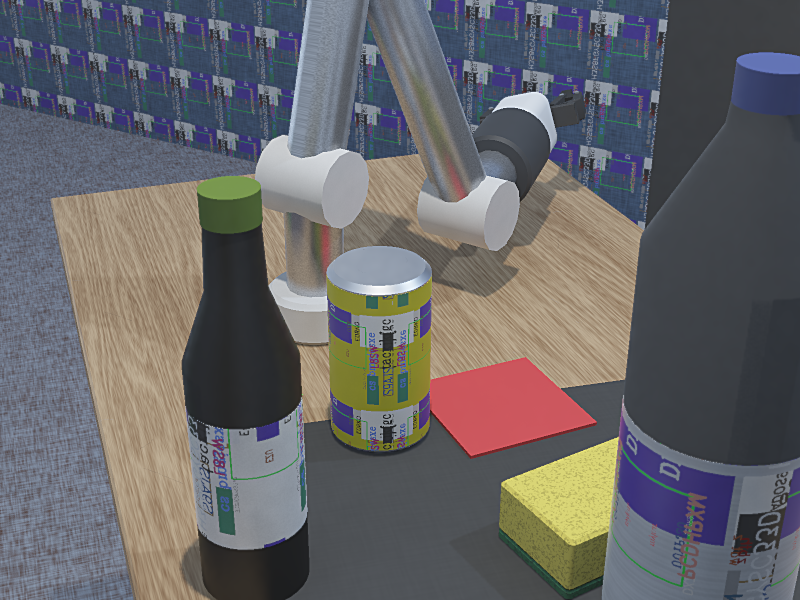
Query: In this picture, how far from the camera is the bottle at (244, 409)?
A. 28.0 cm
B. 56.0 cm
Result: B
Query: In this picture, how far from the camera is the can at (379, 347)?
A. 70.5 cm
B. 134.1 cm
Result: A
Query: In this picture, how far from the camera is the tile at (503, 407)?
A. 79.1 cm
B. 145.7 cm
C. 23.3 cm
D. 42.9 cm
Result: A
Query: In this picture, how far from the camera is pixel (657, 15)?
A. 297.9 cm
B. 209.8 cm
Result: A
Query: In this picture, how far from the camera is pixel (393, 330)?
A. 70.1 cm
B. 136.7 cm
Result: A
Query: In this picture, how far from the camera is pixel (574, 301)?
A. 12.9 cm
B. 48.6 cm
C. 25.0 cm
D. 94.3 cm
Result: D
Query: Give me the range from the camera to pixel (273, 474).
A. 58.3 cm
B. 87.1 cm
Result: A
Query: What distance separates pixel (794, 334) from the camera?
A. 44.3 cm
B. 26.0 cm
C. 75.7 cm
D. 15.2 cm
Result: A
